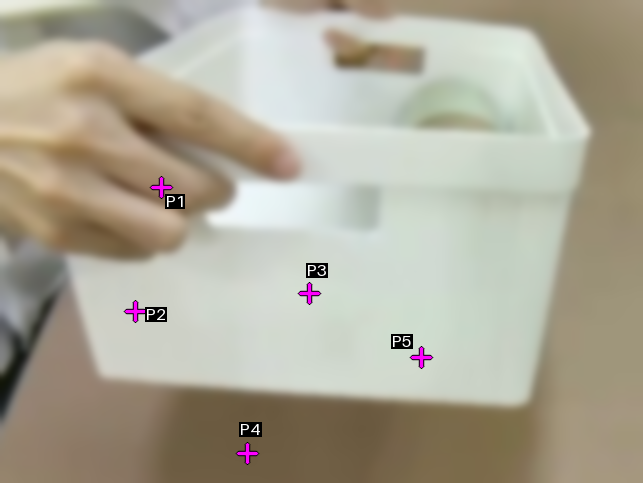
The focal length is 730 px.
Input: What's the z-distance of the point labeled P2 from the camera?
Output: 0.364m
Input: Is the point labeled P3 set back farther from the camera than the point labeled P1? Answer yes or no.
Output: yes
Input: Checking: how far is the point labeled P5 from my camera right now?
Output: 0.355m
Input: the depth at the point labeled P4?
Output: 0.522m
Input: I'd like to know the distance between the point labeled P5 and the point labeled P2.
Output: 0.147m
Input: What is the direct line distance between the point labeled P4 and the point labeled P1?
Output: 0.303m
